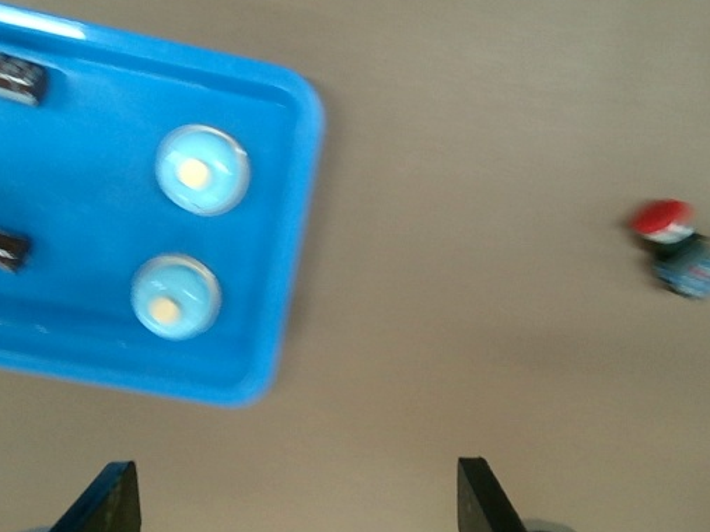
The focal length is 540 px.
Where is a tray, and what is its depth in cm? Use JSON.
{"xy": [63, 172], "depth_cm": 41.5}
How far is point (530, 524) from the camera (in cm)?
52.2
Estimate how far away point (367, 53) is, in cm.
40.1
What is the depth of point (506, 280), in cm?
45.3
